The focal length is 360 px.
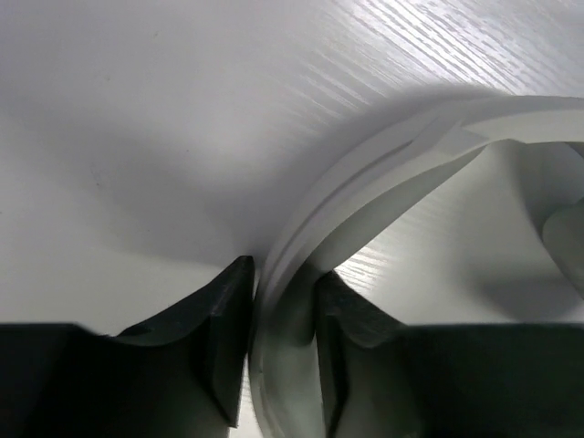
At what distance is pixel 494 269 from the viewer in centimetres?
16.3

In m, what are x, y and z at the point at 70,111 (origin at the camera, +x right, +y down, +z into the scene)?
(-0.074, -0.037, 0.116)

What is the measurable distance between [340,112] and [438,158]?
0.041 m

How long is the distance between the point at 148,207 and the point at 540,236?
16.3 centimetres

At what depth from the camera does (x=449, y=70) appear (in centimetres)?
12.4

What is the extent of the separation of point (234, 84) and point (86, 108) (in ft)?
0.161

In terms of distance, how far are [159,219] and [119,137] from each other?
33mm

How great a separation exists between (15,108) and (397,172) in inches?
4.81

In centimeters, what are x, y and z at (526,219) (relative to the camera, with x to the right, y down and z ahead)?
(9.7, -0.2, 14.8)

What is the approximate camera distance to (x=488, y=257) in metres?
0.159

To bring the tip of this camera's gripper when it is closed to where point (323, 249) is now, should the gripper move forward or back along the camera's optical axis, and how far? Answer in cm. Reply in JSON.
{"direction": "back", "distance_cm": 2.8}

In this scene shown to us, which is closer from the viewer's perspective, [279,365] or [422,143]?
[422,143]

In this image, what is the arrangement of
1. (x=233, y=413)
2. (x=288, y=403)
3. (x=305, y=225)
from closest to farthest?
(x=233, y=413)
(x=305, y=225)
(x=288, y=403)

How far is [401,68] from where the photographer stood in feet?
0.400

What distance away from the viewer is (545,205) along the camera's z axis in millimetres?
143

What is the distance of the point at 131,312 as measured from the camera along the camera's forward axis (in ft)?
0.509

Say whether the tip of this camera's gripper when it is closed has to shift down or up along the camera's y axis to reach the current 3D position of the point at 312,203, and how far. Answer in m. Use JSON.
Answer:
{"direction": "up", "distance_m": 0.024}

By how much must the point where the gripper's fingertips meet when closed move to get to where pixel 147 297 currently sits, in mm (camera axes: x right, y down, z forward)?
(-57, 15, 3)

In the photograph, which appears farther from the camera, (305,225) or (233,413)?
(305,225)

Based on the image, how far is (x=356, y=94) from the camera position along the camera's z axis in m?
0.124

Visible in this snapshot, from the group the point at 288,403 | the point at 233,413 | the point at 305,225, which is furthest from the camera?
the point at 288,403

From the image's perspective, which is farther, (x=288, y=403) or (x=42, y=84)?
(x=288, y=403)

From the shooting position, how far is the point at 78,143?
121mm

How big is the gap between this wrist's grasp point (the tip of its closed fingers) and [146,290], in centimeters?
5.8

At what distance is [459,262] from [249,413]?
5.30 inches

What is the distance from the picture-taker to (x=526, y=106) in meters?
0.107

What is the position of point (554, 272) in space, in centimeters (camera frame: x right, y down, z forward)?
(11.9, 2.2, 16.2)
